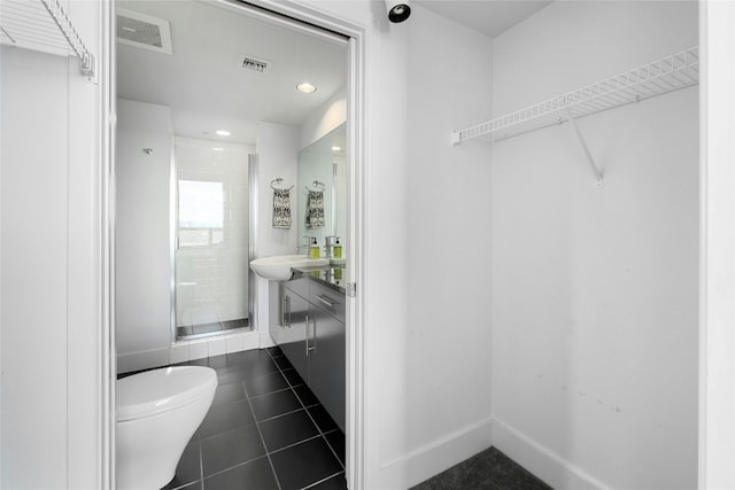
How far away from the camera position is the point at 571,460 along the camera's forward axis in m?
1.50

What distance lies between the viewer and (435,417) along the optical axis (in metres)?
1.65

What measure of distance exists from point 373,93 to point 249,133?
97.3 inches

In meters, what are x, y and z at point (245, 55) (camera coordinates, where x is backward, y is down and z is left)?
(-2.04, -1.15, 0.74)

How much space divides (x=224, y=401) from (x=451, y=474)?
1.59 m

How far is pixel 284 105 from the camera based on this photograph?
287cm

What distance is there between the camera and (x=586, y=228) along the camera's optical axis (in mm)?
1432

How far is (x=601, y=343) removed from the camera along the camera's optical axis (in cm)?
140

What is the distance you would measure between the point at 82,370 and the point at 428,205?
4.52 ft

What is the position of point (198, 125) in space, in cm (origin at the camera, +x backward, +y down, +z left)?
(-325, -116, 164)

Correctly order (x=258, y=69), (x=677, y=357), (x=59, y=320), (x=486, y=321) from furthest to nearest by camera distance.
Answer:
(x=258, y=69) → (x=486, y=321) → (x=677, y=357) → (x=59, y=320)

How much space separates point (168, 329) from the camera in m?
2.98

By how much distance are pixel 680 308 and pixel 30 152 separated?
203 cm

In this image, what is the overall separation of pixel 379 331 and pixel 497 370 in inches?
31.7

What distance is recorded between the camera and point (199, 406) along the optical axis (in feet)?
4.99

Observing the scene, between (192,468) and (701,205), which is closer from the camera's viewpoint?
(701,205)

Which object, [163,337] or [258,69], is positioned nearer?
[258,69]

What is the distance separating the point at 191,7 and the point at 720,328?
2.19 meters

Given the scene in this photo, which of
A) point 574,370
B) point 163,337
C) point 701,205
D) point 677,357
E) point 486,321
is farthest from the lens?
point 163,337

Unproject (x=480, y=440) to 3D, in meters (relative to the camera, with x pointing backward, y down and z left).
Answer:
(-1.79, 1.04, -0.60)

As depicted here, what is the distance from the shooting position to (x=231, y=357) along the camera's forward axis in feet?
10.4

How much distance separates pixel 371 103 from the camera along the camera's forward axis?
142 centimetres
